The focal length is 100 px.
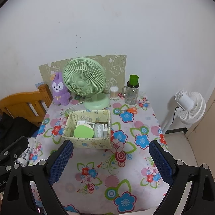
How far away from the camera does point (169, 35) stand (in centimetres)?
44.4

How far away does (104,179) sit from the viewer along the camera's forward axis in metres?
0.332

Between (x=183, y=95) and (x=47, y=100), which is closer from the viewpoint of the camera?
(x=183, y=95)

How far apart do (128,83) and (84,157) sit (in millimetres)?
460

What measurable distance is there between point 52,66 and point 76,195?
0.737 m

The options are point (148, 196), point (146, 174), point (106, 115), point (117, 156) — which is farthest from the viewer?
point (106, 115)

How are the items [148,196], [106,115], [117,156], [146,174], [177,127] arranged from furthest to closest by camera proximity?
[177,127]
[106,115]
[117,156]
[146,174]
[148,196]

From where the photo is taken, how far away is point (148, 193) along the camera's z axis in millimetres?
267

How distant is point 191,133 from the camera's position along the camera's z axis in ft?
3.417

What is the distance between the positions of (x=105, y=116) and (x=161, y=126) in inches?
35.59

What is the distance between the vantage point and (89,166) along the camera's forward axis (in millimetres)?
375

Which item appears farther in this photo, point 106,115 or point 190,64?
point 190,64

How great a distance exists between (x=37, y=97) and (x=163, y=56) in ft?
3.261

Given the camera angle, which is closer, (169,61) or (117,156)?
(117,156)

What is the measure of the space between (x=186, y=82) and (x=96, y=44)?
795 mm

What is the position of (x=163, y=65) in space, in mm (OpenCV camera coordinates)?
(397, -308, 602)

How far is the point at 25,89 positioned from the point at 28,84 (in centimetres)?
8.5

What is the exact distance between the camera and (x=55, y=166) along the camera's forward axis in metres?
0.071

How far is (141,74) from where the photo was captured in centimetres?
65.8

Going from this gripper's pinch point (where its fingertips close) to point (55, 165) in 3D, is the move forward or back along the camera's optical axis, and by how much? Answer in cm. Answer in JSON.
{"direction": "back", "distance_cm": 5.5}

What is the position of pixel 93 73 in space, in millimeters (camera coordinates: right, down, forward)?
(-62, -143, 413)

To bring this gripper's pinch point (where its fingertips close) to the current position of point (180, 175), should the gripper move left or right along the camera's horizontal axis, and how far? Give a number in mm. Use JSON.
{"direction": "right", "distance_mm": 50}

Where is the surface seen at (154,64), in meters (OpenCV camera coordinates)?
(0.319, -0.303, 0.601)

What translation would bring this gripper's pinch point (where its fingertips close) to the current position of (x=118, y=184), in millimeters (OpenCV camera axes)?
(37, 255, 185)

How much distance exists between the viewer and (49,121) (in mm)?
567

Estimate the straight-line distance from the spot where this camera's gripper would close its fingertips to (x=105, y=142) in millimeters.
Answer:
264

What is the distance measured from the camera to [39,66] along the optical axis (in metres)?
0.556
